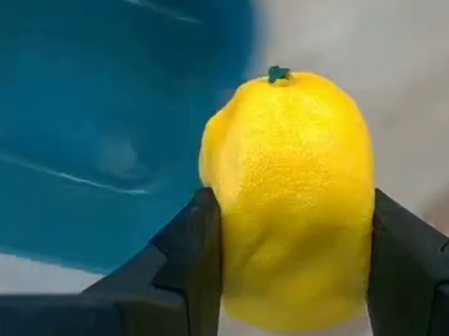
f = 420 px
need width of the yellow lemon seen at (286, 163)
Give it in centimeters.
3.5 centimeters
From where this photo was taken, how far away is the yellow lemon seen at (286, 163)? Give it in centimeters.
9.0 centimeters
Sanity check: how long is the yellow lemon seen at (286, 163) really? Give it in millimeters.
62 millimeters
